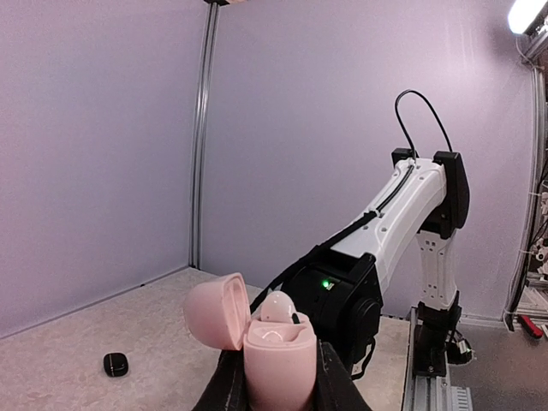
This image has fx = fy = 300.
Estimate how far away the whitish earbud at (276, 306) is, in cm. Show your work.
Physical size ≈ 1.1 cm
Edge pixels: (261, 305), (295, 308)
Size in pixels = sqrt((295 - 261)^2 + (308 - 305)^2) = 34 px
Distance from the camera = focal length * physical size / size in pixels = 300 * 1.1 / 34 = 9.7 cm
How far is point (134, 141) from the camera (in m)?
0.749
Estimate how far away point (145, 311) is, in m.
0.655
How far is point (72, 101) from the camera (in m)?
0.552
